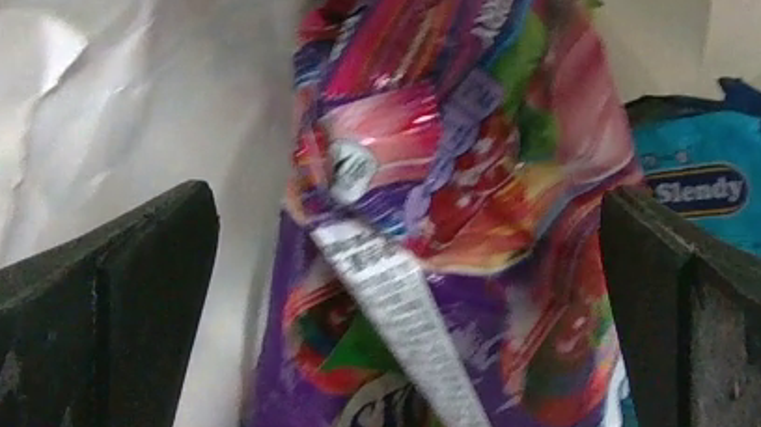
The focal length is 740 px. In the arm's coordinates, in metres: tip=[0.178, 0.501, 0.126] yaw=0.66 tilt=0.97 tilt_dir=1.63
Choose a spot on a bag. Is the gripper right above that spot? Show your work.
Bag: pixel (75, 49)
Going straight down, the gripper lands at: (420, 193)
Error right in the image ≈ -0.051 m
Error up in the image ≈ 0.028 m
Image right, in the arm's axes = (cos(yaw), sin(yaw)) = (cos(0.66), sin(0.66)) = (0.790, 0.613)
Image up, in the arm's axes = (-sin(yaw), cos(yaw)) = (-0.613, 0.790)
Move = error right × image right + error up × image up = -0.051 × (0.790, 0.613) + 0.028 × (-0.613, 0.790) = (-0.057, -0.009) m
New position = tip + move = (0.178, 0.501) + (-0.057, -0.009) = (0.121, 0.492) m
Length of the move = √((-0.057)² + (-0.009)²) = 0.058 m
Lined up (within 0.02 m)? 0.058 ≥ 0.02, so no
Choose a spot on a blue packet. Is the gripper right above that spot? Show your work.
Blue packet: pixel (726, 161)
Going straight down, the gripper lands at: (420, 193)
Error right in the image ≈ 0.107 m
Error up in the image ≈ -0.006 m (as if seen from straight overhead; perspective puts the point's pixel above the landing spot)
Image right, in the arm's axes = (cos(yaw), sin(yaw)) = (cos(0.66), sin(0.66)) = (0.790, 0.613)
Image up, in the arm's axes = (-sin(yaw), cos(yaw)) = (-0.613, 0.790)
Move = error right × image right + error up × image up = 0.107 × (0.790, 0.613) + (-0.006) × (-0.613, 0.790) = (0.088, 0.061) m
New position = tip + move = (0.178, 0.501) + (0.088, 0.061) = (0.266, 0.562) m
Length of the move = √(0.088² + 0.061²) = 0.107 m
Lined up (within 0.02 m)? 0.107 ≥ 0.02, so no
